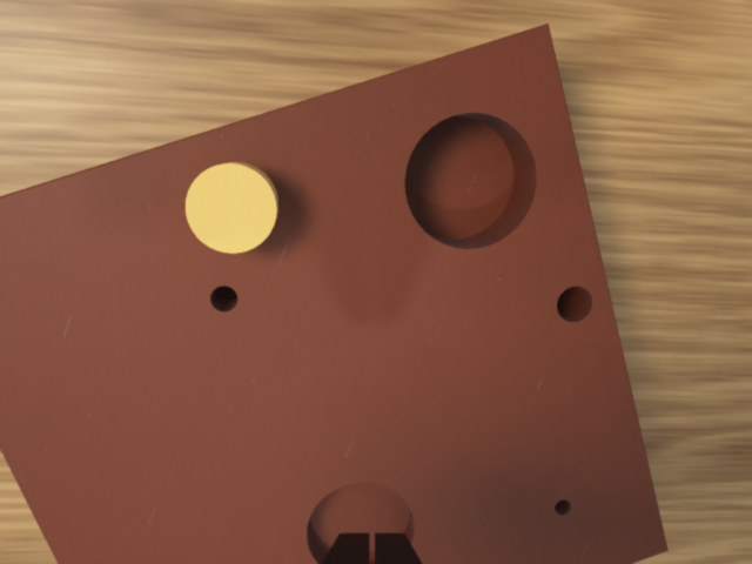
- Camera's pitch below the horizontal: 76°
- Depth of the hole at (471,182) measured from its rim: 2.0 cm
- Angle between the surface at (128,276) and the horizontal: 0°
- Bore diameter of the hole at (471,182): 3.8 cm
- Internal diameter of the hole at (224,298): 0.8 cm
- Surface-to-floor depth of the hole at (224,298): 1.4 cm
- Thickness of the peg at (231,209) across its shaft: 2.2 cm
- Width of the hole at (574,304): 1.1 cm
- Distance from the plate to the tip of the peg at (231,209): 1.5 cm
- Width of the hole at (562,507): 0.5 cm
